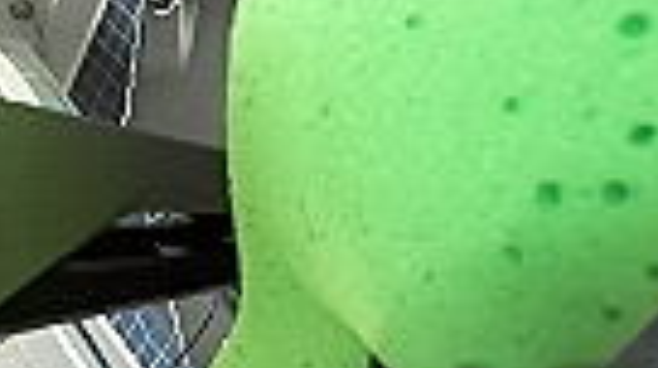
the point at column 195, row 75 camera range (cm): 54.1
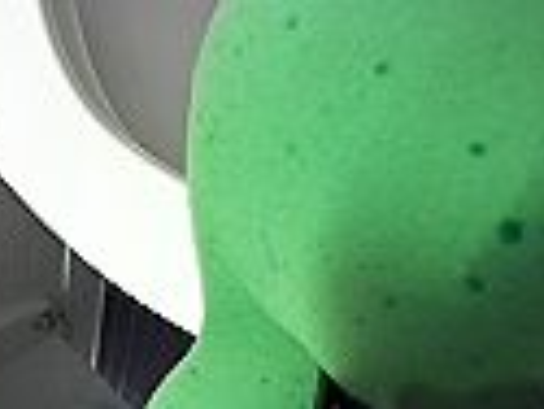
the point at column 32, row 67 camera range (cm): 22.2
